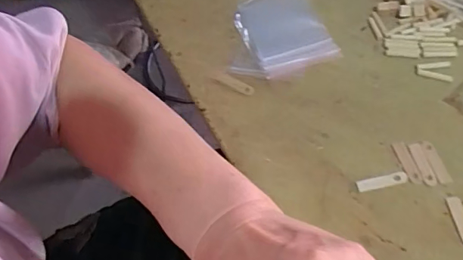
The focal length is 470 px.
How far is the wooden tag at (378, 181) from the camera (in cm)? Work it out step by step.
Opposite edges: (356, 187), (407, 176)
Physical span ≈ 4.0 cm
Span in pixels = √((407 - 356)² + (187 - 176)²) = 52 px
Distance from the camera = focal length × physical span / span in pixels = 470 × 4.0 / 52 = 36.2 cm
